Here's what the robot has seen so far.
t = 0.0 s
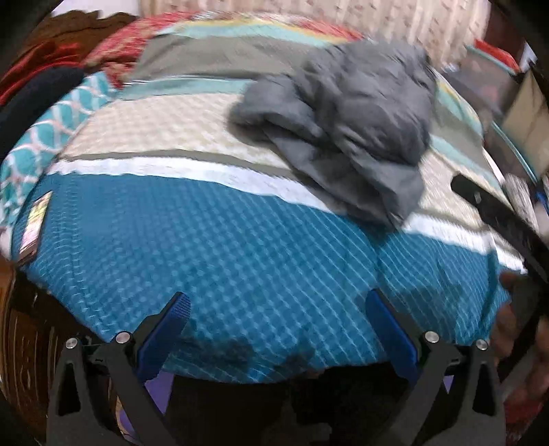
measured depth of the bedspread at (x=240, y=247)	9 inches
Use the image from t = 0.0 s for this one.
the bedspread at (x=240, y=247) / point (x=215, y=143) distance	8 inches
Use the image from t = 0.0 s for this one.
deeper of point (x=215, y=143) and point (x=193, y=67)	point (x=193, y=67)
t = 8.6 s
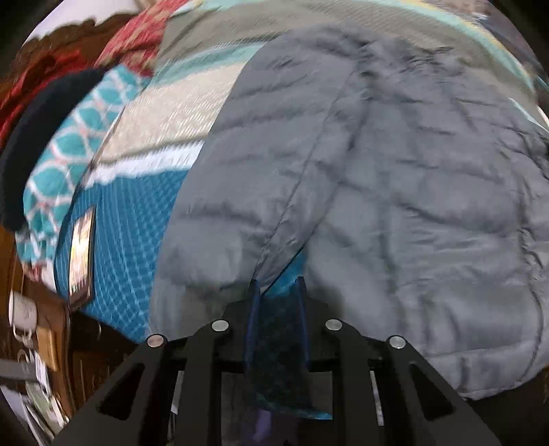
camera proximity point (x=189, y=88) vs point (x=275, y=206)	point (x=275, y=206)
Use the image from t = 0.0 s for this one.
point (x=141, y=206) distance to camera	9 inches
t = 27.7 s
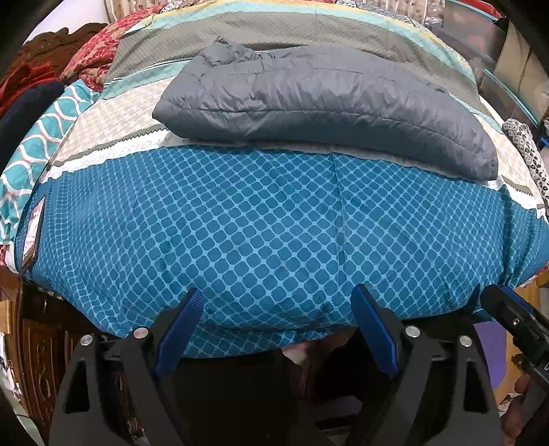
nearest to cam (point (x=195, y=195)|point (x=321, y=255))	point (x=321, y=255)
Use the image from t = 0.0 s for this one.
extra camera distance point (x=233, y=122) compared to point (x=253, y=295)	6 inches
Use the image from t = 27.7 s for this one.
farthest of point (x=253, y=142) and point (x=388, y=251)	point (x=253, y=142)
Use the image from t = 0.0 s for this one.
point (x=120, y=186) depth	10 inches
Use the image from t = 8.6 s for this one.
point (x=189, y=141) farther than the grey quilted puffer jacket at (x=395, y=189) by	4 inches
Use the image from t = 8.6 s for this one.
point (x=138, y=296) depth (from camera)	7 inches
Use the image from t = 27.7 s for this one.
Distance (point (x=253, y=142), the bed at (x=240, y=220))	4 inches
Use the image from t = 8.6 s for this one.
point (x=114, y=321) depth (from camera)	7 inches
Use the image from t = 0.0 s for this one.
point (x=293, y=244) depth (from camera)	9 inches
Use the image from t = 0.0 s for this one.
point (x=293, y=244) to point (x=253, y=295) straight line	3 inches
